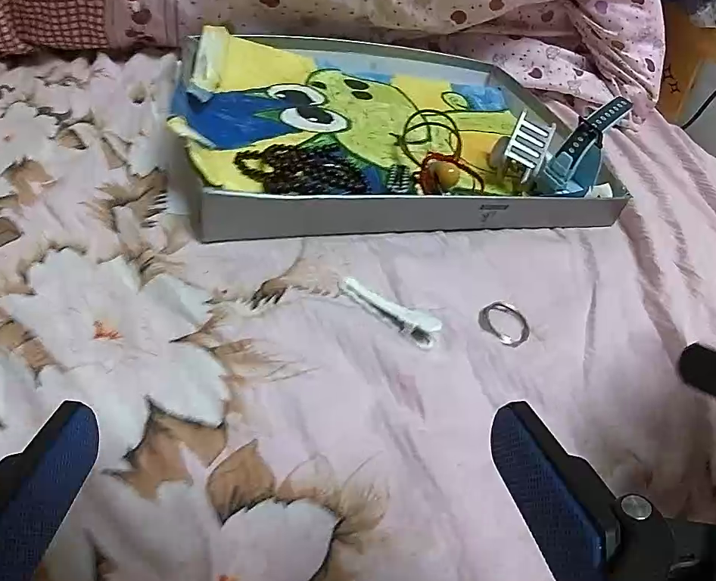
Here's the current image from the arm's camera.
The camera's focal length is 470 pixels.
Along the camera's viewing axis, the surface at <260, 480> is 16.1 centimetres out.
Along the camera's viewing axis, the surface at <474, 88> is 47.3 centimetres out.
Along the camera's viewing axis, the surface at <658, 69> is 48.1 centimetres out.
